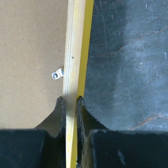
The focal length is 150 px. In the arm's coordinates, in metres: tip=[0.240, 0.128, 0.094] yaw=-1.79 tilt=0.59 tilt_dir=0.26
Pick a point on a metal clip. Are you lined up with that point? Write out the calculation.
Metal clip: at (57, 74)
Spot straight below the gripper: (90, 75)
Offset right in the picture ~ -0.040 m
Offset up in the picture ~ 0.006 m
Picture right, in the arm's axes = (cos(yaw), sin(yaw)) = (cos(-1.79), sin(-1.79)) = (-0.217, -0.976)
Picture up, in the arm's axes = (-sin(yaw), cos(yaw)) = (0.976, -0.217)
Move = offset right * picture right + offset up * picture up = -0.040 * (-0.217, -0.976) + 0.006 * (0.976, -0.217) = (0.015, 0.038) m
New position = tip + move = (0.240, 0.128) + (0.015, 0.038) = (0.255, 0.166) m
Length of the move = sqrt(0.015**2 + 0.038**2) = 0.041 m
Lined up (within 0.02 m)? 0.041 >= 0.02, so no
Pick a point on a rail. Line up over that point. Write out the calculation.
Rail: at (75, 42)
Spot straight below the gripper: (90, 75)
Offset right in the picture ~ 0.001 m
Offset up in the picture ~ 0.056 m
Picture right, in the arm's axes = (cos(yaw), sin(yaw)) = (cos(-1.79), sin(-1.79)) = (-0.217, -0.976)
Picture up, in the arm's axes = (-sin(yaw), cos(yaw)) = (0.976, -0.217)
Move = offset right * picture right + offset up * picture up = 0.001 * (-0.217, -0.976) + 0.056 * (0.976, -0.217) = (0.054, -0.013) m
New position = tip + move = (0.240, 0.128) + (0.054, -0.013) = (0.294, 0.115) m
Length of the move = sqrt(0.054**2 + (-0.013)**2) = 0.056 m
Lined up before the move (within 0.02 m)? 0.056 >= 0.02, so no
